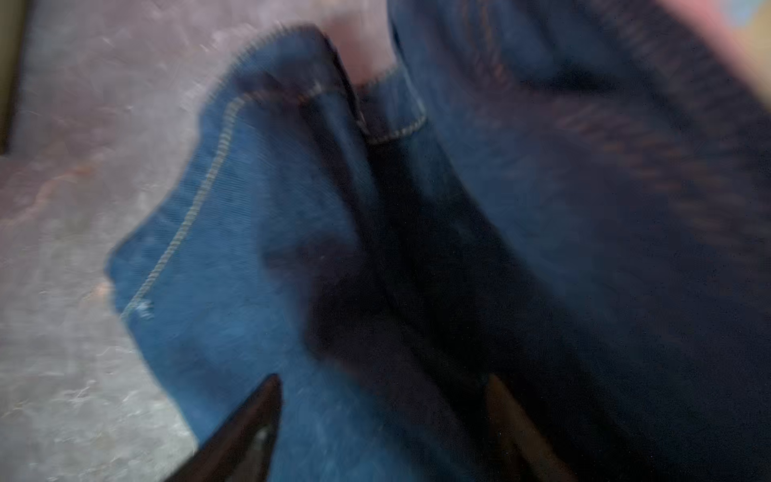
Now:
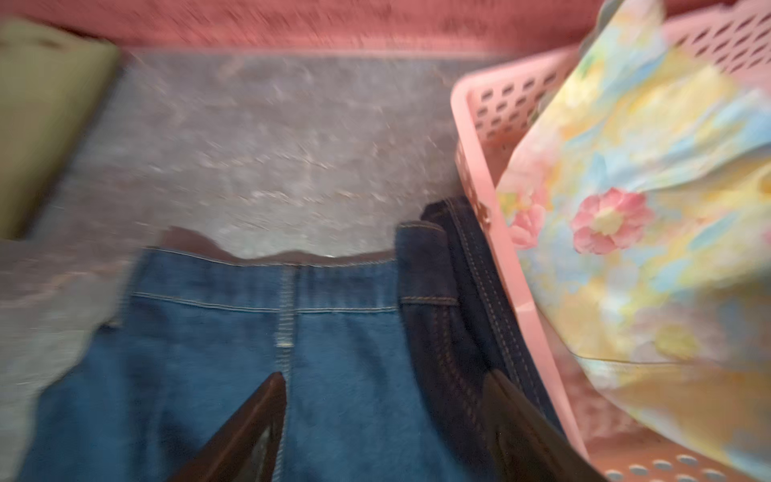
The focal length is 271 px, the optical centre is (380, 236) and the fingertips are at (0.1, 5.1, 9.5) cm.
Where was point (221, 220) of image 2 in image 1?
[183, 80]
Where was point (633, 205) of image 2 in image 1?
out of view
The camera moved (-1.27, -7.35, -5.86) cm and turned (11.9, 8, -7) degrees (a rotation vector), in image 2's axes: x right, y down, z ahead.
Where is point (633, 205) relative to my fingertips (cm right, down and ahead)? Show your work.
Match in image 1: out of view, so can't triangulate
Estimated depth ≈ 19.1 cm
Right of the camera ≈ 17.9 cm
Down from the camera ≈ -2.0 cm
From the fingertips = (right, down, depth) - fingertips = (17.9, -2.0, 19.1) - (0.1, 5.1, 9.5) = (17.8, -7.1, 9.6) cm
Is that point where the fingertips would close? no
